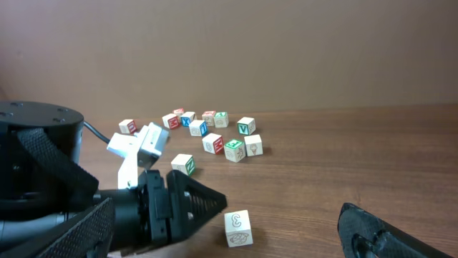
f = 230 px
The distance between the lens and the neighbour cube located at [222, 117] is 0.571 m.
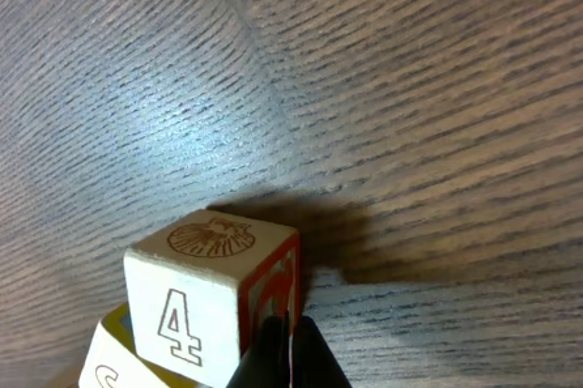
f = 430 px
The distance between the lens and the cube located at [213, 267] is 0.087 m.
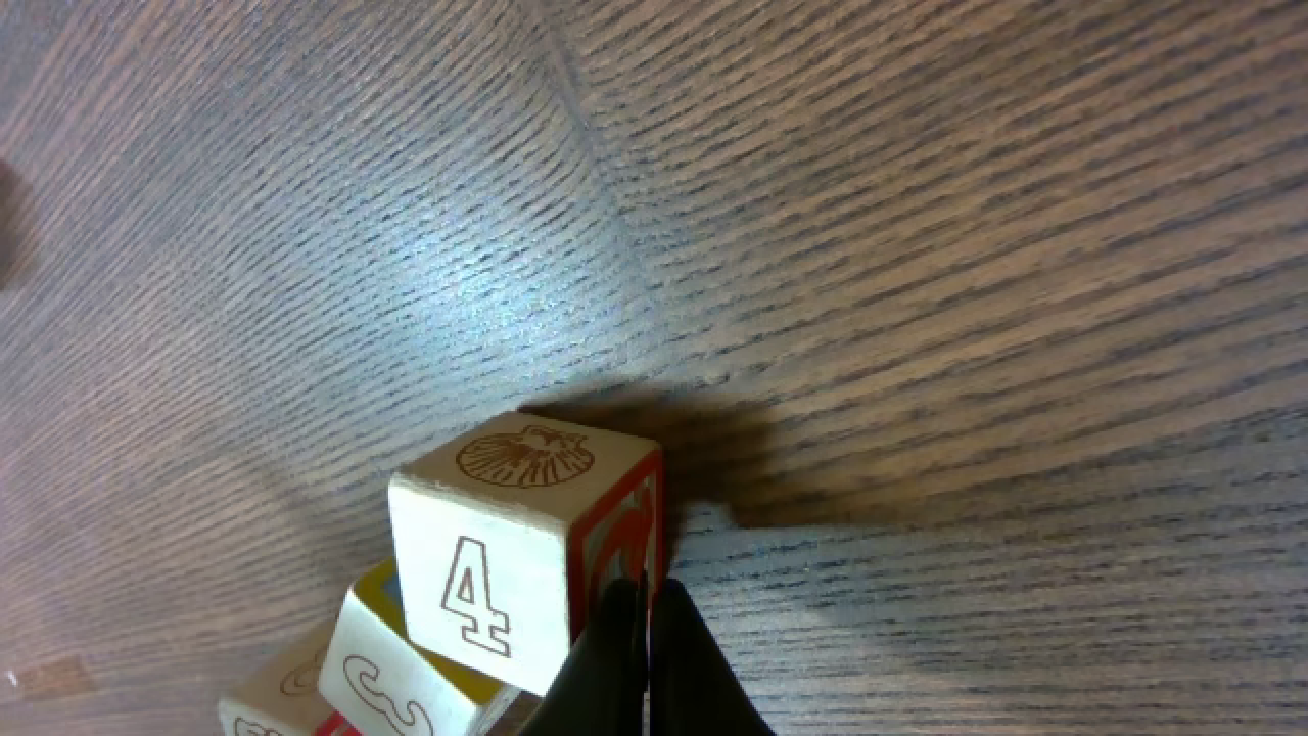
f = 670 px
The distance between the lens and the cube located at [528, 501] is 0.087 m.
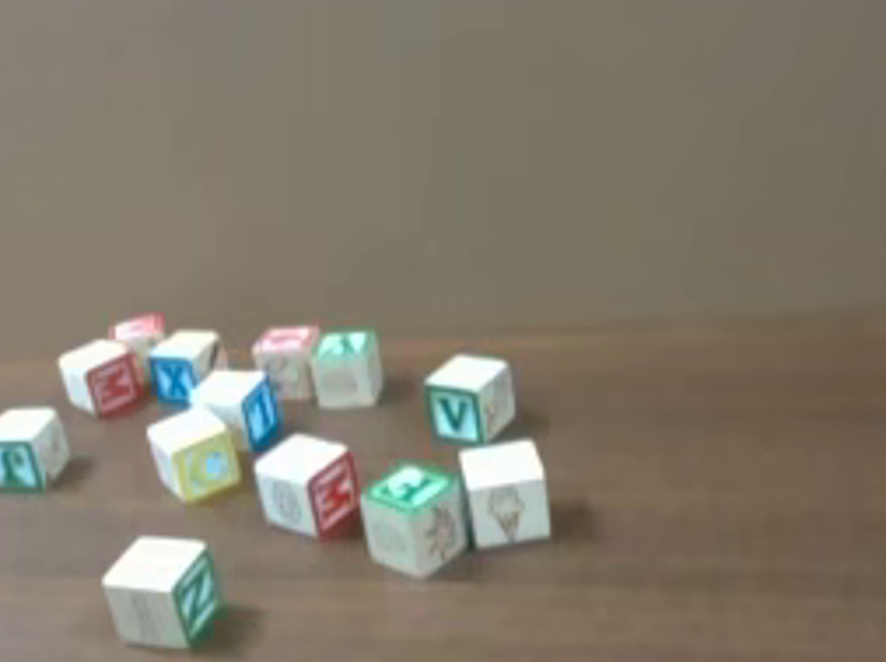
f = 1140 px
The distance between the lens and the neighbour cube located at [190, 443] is 0.515 m.
